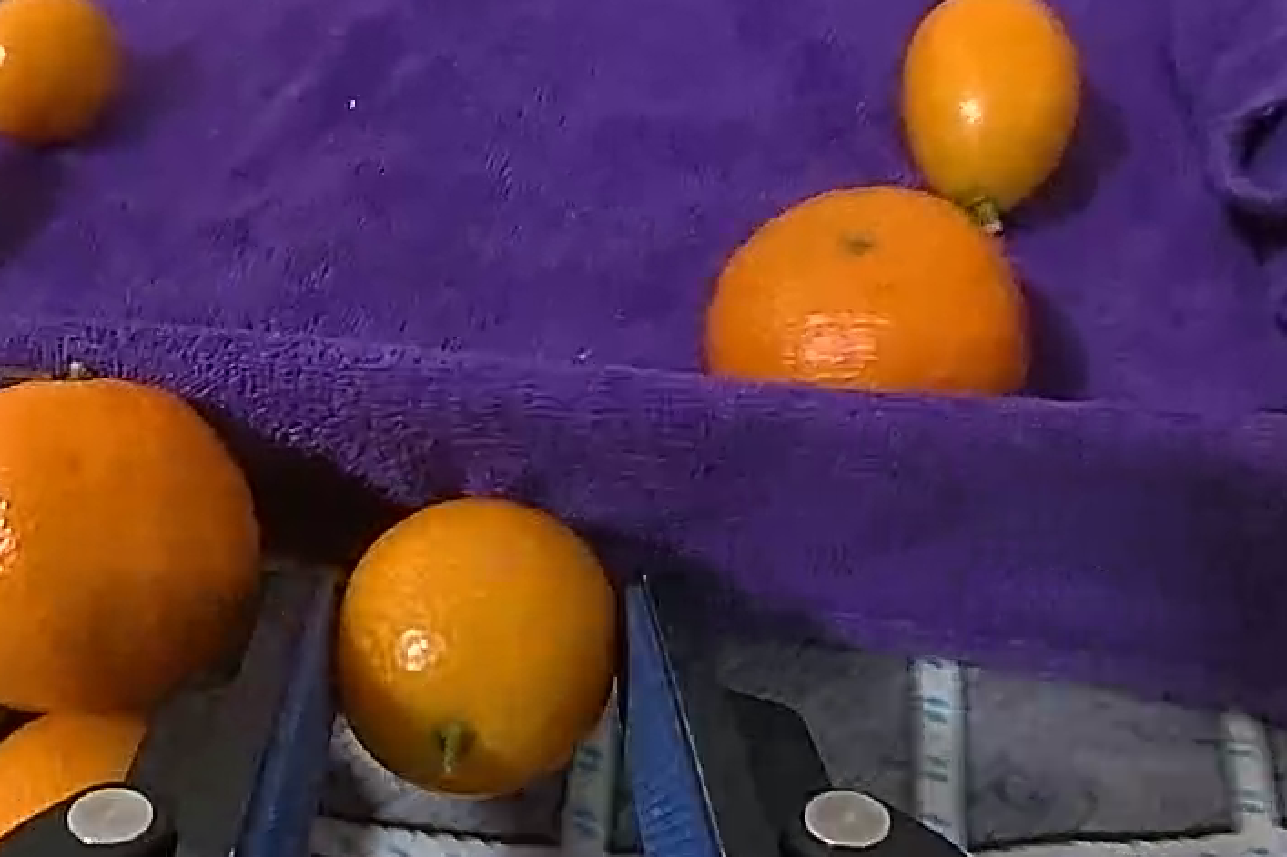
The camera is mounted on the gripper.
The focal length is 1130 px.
- If the image were flipped horizontally, which would be further left, the large orange at pixel <77, 548> or the rounder orange at pixel <472, 623>?
- The rounder orange.
- Answer false or true: the large orange at pixel <77, 548> is to the right of the rounder orange at pixel <472, 623>.
- False.
